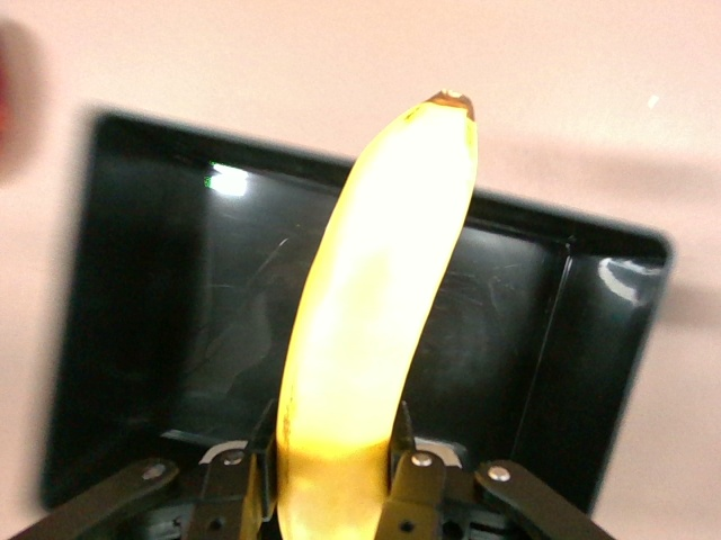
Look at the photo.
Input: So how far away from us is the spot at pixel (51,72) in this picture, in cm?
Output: Depth: 31.9 centimetres.
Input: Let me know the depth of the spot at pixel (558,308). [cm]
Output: Looks like 32.3 centimetres.
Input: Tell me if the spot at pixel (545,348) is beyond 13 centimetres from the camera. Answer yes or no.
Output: yes
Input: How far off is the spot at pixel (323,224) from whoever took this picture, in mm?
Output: About 322 millimetres.
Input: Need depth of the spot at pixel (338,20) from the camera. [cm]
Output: About 30.7 centimetres.
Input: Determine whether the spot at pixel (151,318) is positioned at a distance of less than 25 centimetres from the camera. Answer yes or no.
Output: no
